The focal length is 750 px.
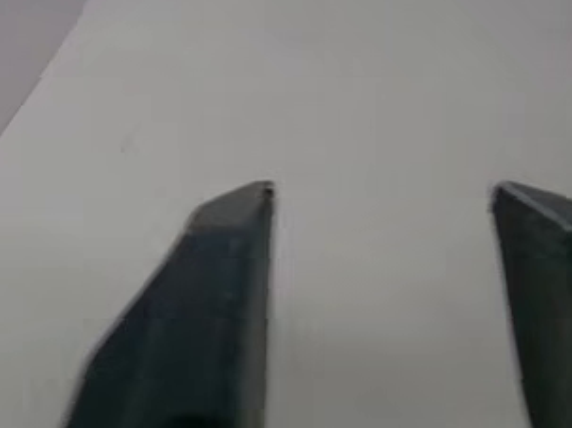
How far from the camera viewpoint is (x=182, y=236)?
0.264ft

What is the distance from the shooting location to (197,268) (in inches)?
2.94

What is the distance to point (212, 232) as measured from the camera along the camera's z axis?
0.08 meters

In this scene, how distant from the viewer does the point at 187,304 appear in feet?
0.23

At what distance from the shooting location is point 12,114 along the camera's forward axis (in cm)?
20.9

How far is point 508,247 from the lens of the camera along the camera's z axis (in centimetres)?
9.2

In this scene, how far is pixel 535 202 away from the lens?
0.09m
